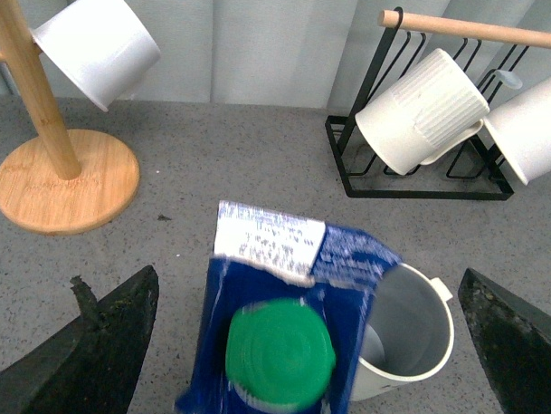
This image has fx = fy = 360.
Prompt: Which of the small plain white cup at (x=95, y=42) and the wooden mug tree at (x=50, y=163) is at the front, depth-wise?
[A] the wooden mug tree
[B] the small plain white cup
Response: [B]

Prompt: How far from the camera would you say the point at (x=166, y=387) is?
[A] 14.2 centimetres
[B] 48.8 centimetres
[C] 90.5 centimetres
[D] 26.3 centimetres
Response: [D]

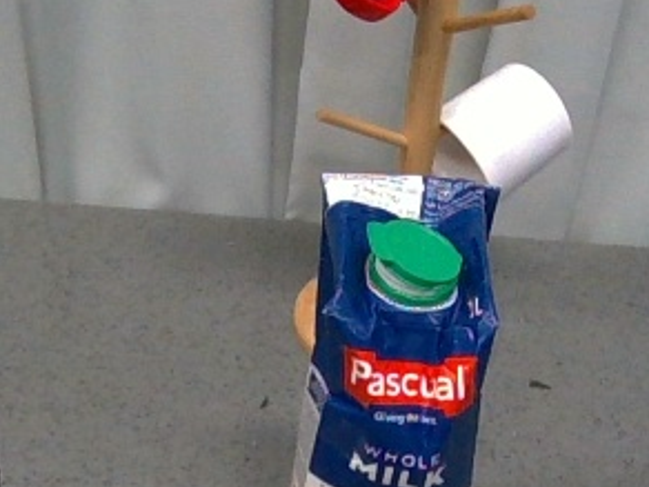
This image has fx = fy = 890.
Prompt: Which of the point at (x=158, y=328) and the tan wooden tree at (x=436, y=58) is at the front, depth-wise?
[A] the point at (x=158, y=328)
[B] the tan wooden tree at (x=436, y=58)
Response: [B]

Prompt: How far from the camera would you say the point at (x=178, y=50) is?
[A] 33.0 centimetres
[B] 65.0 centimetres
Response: [B]

